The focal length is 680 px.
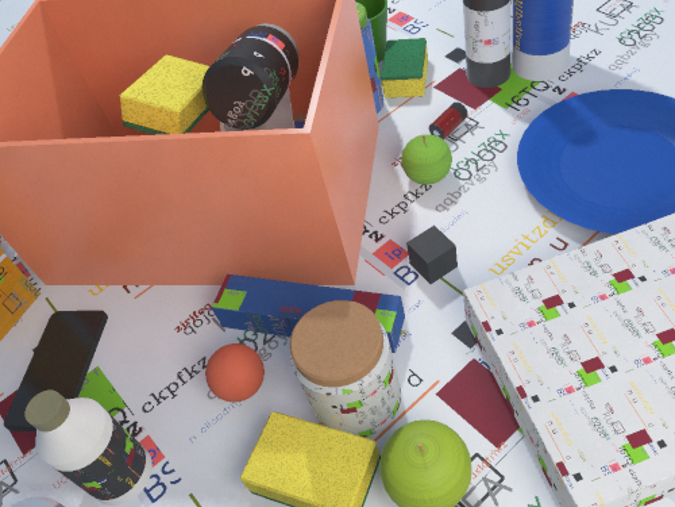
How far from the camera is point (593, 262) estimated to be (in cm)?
63.9

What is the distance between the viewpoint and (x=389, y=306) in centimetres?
67.2

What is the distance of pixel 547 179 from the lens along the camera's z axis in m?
0.775

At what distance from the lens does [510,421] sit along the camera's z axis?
24.16 inches

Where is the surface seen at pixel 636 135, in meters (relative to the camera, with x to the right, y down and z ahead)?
(0.359, -0.141, 0.799)

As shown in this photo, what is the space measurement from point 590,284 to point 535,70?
0.381 meters

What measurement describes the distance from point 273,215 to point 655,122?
1.576ft

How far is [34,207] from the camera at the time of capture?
2.353 ft

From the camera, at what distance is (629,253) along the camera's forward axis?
0.637 m

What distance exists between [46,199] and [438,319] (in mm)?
416

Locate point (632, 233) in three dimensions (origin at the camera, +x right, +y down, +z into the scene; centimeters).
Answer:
(28.9, -2.0, 65.1)

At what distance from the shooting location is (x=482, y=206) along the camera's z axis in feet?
2.566

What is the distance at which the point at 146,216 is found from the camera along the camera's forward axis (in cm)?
70.3

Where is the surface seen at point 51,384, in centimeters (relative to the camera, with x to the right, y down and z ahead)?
(-30.0, 13.8, 73.2)

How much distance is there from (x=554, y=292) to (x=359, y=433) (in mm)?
223

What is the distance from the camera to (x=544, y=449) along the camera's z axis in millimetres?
544
